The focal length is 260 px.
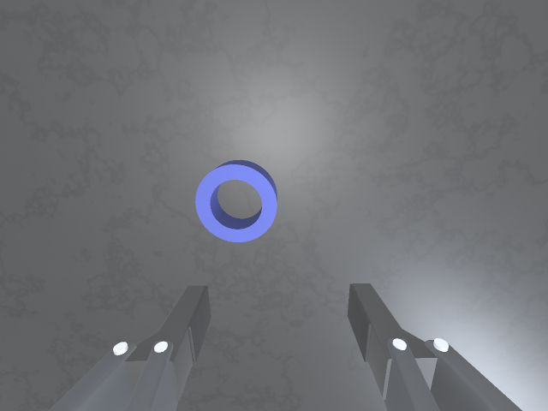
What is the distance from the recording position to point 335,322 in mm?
206

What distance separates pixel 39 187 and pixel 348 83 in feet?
0.709

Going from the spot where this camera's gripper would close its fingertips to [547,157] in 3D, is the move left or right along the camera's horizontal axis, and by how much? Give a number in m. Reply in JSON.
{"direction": "right", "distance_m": 0.169}

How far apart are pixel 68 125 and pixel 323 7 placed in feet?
0.557

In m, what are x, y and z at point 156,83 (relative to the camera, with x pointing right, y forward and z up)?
(-0.071, 0.156, 0.074)

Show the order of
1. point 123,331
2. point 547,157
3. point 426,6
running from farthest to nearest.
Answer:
point 123,331
point 547,157
point 426,6

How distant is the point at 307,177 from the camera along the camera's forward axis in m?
0.171

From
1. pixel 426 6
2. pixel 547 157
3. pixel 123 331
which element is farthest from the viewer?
pixel 123 331

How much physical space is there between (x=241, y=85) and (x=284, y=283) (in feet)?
0.462

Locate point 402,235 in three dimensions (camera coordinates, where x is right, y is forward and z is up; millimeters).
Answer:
(90, 181, -21)

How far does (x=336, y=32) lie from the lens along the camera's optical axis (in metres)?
0.145

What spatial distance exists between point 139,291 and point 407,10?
256mm

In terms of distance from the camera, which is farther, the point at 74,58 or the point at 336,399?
the point at 336,399

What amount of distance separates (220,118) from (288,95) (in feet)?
0.144

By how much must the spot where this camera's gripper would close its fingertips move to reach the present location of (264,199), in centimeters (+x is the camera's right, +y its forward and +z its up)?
(-0.9, 1.8, 5.5)

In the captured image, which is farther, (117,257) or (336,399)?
(336,399)

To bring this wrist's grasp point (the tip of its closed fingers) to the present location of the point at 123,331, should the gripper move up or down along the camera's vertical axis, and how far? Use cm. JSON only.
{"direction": "down", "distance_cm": 5.4}

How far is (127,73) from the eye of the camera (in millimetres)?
155

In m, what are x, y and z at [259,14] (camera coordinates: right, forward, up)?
(-0.008, 0.144, 0.106)

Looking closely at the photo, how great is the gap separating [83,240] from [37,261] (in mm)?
44

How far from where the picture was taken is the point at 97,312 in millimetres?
211

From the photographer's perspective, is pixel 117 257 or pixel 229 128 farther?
pixel 117 257

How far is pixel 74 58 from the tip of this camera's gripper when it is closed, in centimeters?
18.4

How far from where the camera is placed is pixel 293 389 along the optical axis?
0.754 ft

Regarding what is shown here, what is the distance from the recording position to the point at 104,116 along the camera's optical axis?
0.163 m

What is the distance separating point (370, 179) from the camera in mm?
170

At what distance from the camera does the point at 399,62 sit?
14.9cm
